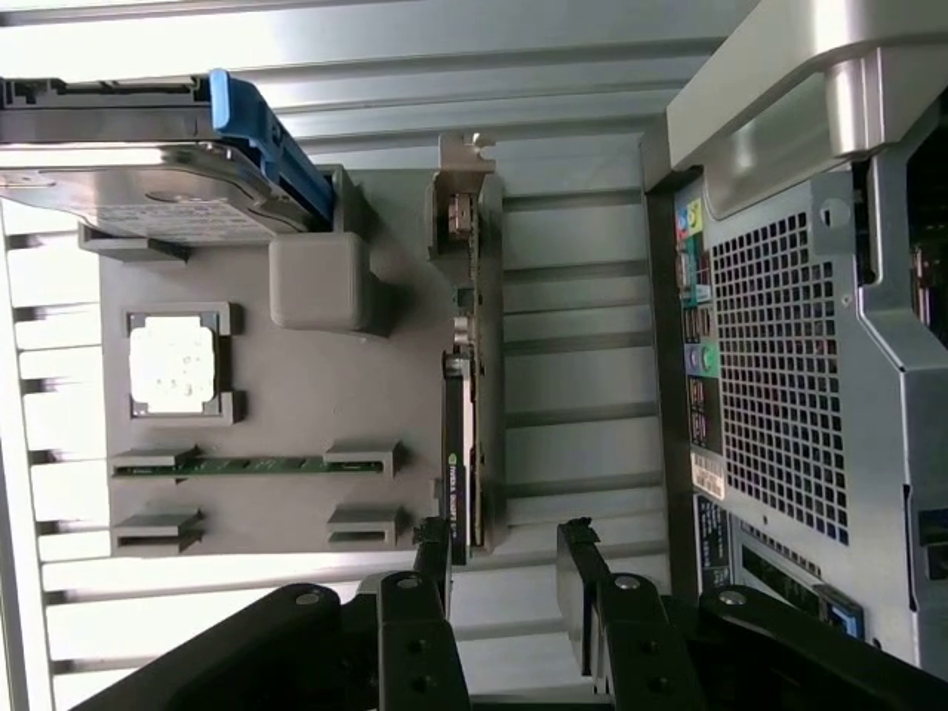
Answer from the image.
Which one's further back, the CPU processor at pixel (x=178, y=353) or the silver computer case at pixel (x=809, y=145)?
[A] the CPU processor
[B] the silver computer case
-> A
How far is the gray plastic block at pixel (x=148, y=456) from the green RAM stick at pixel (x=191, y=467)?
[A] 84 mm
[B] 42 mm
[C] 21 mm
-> C
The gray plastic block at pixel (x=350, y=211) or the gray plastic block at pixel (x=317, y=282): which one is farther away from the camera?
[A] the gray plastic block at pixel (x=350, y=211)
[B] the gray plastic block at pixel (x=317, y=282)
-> A
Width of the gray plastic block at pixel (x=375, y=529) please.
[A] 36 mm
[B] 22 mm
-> B
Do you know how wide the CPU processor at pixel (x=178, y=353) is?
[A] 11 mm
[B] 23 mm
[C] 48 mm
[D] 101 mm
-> C
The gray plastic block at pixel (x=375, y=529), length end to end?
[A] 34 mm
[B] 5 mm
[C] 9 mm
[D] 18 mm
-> A
